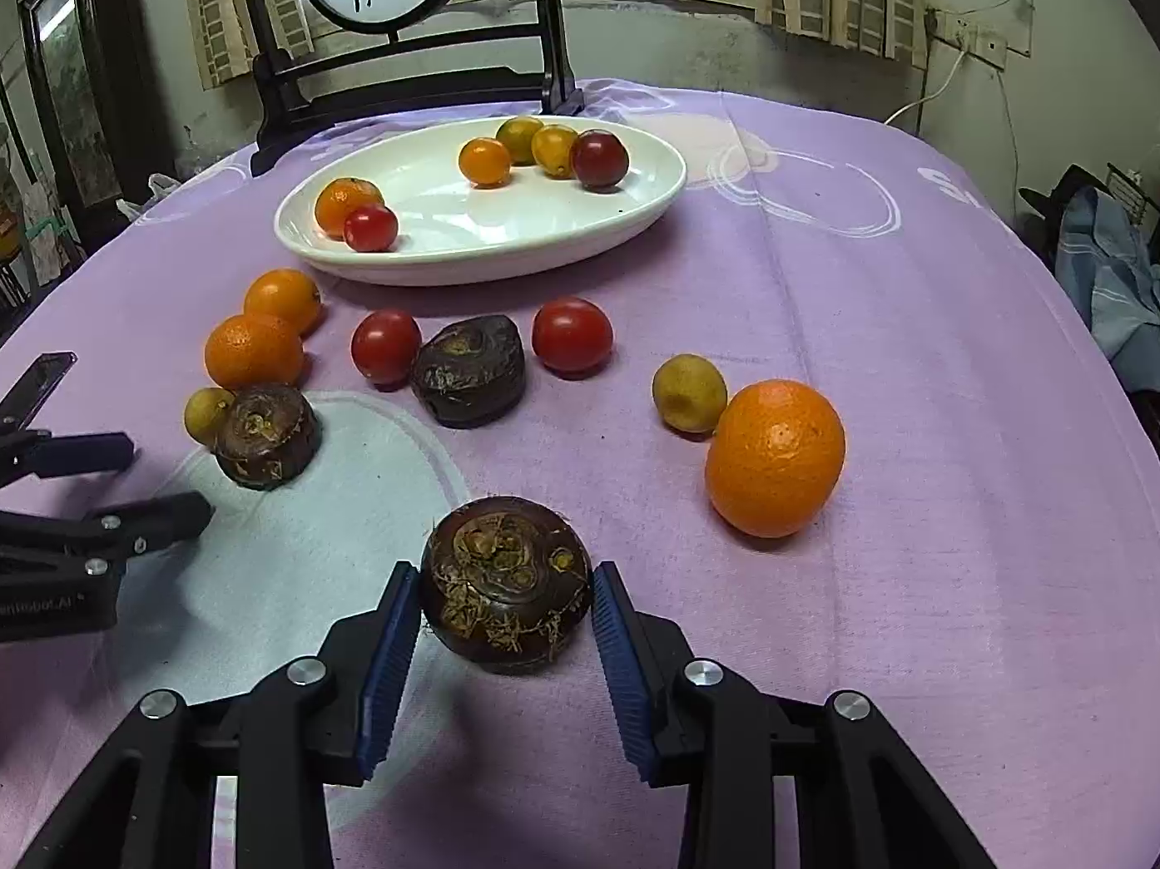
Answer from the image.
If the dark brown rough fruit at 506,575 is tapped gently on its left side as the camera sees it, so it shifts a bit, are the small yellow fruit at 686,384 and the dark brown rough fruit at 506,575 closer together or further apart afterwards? closer together
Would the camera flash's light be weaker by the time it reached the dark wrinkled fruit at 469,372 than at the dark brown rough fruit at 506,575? yes
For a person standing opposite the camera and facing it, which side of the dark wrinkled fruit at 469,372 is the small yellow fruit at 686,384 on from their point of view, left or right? left
